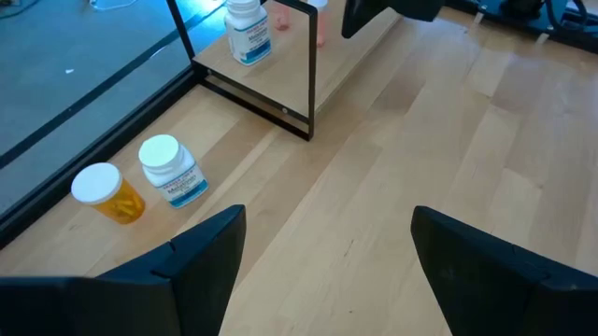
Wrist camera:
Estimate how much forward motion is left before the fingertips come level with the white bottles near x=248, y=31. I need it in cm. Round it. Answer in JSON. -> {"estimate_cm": 31}
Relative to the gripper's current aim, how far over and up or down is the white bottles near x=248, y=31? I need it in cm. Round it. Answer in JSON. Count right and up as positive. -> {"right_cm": -8, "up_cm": 9}
